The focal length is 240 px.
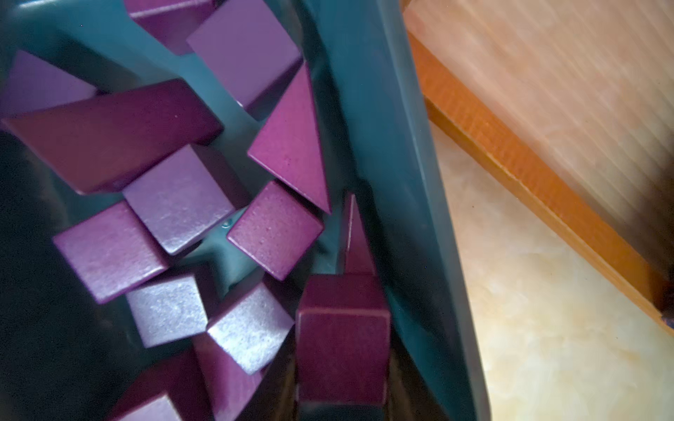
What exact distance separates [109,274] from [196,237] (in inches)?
1.38

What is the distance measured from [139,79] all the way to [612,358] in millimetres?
341

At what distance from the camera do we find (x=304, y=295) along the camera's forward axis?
0.082m

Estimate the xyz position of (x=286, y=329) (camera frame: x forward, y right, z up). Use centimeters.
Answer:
(10.5, -2.3, -5.3)

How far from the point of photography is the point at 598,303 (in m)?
0.165

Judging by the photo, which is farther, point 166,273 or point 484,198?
point 484,198

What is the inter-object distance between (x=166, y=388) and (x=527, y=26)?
0.251m

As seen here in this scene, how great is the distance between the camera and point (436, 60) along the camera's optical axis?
10.7cm

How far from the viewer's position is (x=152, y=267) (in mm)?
94

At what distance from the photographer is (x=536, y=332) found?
0.161 meters

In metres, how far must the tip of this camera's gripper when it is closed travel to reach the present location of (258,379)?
0.055

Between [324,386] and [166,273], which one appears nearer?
[324,386]

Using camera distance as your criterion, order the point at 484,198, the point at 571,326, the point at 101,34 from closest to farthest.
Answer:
the point at 101,34 < the point at 484,198 < the point at 571,326

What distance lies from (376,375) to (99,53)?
168 mm

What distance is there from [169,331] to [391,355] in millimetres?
102

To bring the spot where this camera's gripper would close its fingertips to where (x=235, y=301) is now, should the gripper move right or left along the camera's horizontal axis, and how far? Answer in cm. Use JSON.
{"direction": "left", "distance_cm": 4.6}

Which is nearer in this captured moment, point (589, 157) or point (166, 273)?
point (166, 273)

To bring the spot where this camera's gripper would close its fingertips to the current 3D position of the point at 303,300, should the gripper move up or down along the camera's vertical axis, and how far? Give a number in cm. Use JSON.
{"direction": "up", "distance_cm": 2.0}

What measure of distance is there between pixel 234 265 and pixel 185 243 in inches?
1.38

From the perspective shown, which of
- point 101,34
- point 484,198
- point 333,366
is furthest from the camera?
point 484,198

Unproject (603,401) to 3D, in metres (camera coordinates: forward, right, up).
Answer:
(0.177, 0.199, -0.139)

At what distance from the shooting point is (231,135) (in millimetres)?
118

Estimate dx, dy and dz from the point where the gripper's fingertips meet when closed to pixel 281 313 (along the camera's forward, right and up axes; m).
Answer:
(0.008, -0.026, 0.005)

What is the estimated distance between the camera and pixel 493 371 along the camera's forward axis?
0.160 meters

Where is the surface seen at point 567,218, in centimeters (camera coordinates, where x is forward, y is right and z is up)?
(12.2, 11.9, -0.8)

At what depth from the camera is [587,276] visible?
0.161 meters

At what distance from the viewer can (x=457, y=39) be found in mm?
128
